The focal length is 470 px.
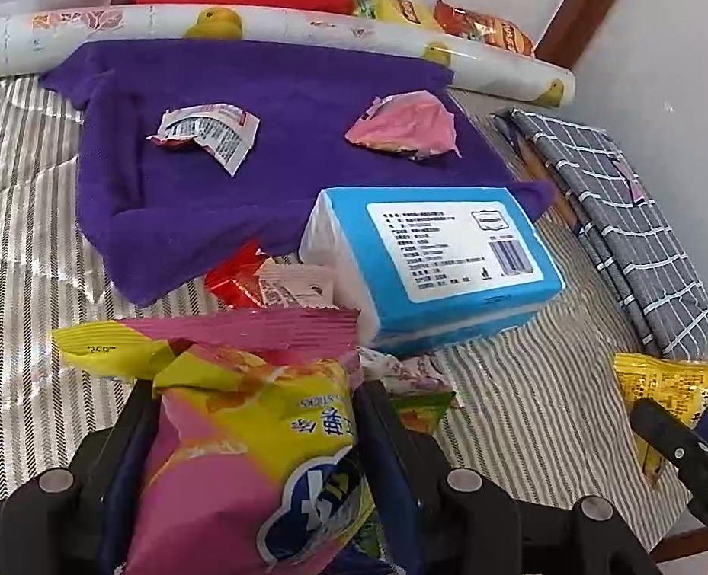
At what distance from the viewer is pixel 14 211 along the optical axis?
0.232 metres

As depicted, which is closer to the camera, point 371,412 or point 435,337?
point 371,412

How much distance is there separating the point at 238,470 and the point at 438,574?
0.129 ft

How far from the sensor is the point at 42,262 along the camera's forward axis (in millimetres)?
224

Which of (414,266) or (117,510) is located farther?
(414,266)

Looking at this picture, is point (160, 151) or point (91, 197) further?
point (160, 151)

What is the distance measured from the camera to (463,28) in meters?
0.575

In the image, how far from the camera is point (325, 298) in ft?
0.766

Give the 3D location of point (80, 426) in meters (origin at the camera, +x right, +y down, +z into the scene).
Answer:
(-0.127, 0.069, 0.187)

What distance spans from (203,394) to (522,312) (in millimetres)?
259

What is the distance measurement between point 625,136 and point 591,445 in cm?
59.0

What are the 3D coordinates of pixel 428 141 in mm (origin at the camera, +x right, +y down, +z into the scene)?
(63, -115, 361)

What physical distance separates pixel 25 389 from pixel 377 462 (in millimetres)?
188

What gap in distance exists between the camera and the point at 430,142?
360 millimetres

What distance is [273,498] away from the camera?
0.248 feet

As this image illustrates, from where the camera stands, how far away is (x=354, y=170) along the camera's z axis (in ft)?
1.171

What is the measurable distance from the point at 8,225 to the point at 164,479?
0.798 ft

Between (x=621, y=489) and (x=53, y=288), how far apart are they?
41.8 cm

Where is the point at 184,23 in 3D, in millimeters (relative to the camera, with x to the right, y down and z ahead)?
(-133, -222, 328)

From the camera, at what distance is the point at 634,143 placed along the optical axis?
661 mm

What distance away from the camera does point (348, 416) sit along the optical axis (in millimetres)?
96

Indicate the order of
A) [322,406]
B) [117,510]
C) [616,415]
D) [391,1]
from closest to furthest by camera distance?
[117,510]
[322,406]
[616,415]
[391,1]

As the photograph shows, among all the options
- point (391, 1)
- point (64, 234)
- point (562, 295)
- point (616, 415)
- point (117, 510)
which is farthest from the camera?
point (391, 1)
